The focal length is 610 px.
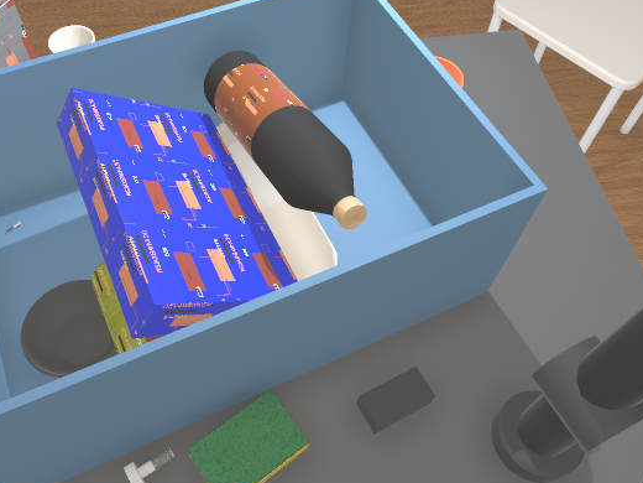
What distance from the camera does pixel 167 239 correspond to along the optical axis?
0.609 m

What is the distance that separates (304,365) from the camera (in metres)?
0.713

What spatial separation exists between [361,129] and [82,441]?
1.942ft

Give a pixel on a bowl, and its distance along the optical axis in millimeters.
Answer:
(67,331), 741 millimeters

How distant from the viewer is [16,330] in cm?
74.3

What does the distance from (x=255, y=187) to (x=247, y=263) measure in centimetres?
14.7

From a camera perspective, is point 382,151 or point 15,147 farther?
point 382,151

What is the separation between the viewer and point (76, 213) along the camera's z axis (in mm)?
840

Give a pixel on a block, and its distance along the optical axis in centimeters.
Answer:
(395,399), 69.6 centimeters

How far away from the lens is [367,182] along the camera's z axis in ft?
2.927

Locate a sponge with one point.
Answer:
(247, 448)

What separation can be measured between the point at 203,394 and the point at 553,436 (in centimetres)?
35.4

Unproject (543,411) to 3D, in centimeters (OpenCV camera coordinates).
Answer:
(21.7, 16.6, 61.1)

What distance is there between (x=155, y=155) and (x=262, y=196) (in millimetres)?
144

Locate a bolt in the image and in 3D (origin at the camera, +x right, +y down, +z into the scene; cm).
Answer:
[145, 469], at (-18.9, 24.4, 64.8)

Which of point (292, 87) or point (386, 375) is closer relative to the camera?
point (386, 375)

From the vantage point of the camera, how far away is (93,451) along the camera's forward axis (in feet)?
2.052

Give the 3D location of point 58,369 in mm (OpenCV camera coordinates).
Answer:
(-308, 150, 703)

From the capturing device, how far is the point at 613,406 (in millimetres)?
527

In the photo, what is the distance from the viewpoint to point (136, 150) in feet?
2.218

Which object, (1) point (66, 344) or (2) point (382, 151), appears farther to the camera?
(2) point (382, 151)
